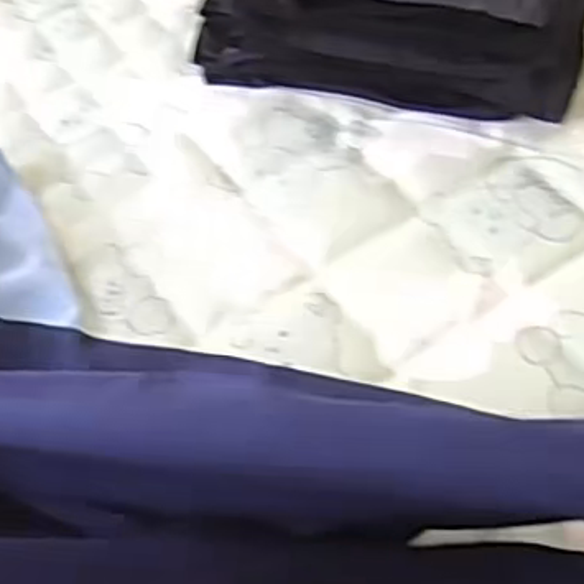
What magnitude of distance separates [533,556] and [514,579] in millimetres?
17

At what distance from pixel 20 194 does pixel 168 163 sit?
0.127 meters

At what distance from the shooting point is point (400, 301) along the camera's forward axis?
71.5cm

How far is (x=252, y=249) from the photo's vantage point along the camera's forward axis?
75.4 centimetres

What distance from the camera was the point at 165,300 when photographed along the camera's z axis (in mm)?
731

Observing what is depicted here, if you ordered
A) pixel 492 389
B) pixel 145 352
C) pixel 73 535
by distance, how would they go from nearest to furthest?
1. pixel 73 535
2. pixel 145 352
3. pixel 492 389

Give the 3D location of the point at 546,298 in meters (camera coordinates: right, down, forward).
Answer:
(0.195, 0.005, 0.706)

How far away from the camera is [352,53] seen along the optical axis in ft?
2.562

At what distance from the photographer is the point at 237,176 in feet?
2.620

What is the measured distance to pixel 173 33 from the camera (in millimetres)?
899

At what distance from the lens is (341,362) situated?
69.2cm

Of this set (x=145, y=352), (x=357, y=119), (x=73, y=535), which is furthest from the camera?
(x=357, y=119)

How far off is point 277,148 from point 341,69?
0.097 m

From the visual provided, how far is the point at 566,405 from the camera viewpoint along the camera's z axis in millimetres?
660

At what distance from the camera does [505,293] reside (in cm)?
71.1

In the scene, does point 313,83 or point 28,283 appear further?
point 313,83

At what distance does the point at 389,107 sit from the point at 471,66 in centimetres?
9.1

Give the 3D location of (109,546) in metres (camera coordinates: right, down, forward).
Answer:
(-0.101, 0.140, 0.530)

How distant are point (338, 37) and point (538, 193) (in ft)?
0.704

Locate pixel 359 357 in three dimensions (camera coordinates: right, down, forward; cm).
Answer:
(5.0, 4.8, 69.2)

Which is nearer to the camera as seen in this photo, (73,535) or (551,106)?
(73,535)

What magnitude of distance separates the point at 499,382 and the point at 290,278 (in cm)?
18.4

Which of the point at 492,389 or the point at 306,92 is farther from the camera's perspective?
the point at 306,92
